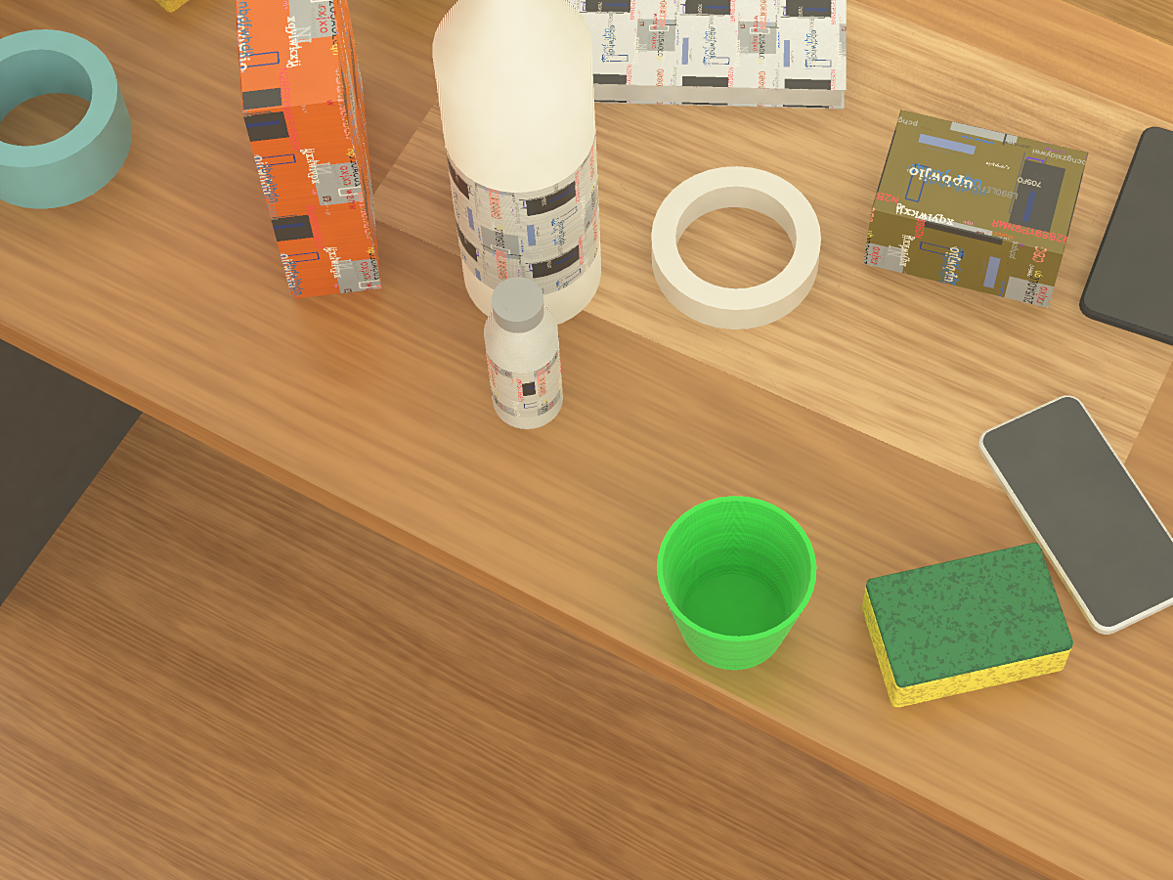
Input: The spot at (487, 640) or the spot at (725, 296): which one is nearer the camera?
Output: the spot at (725, 296)
Input: Relative to the camera, is the spot at (346, 775) nearer than the sponge at (966, 625)? Return a boolean.
Output: false
Input: Is the box at (974, 207) nearer the camera than the spot at (24, 756) is? Return a boolean.
Output: true
Input: Say whether the spot at (688, 734) sits closer to the lens than the spot at (675, 195) does. Return a boolean.
Output: false
